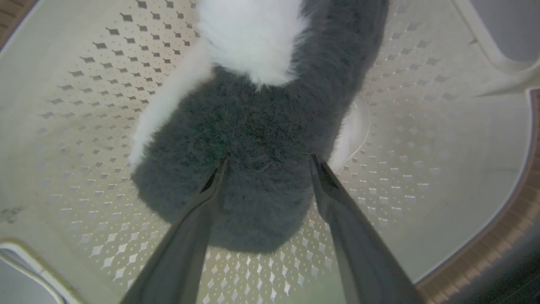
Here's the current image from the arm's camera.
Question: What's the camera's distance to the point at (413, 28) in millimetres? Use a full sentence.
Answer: The camera depth at the point at (413, 28) is 138 millimetres.

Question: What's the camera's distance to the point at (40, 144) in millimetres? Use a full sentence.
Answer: The camera depth at the point at (40, 144) is 141 millimetres.

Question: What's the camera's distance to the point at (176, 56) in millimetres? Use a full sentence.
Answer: The camera depth at the point at (176, 56) is 200 millimetres.

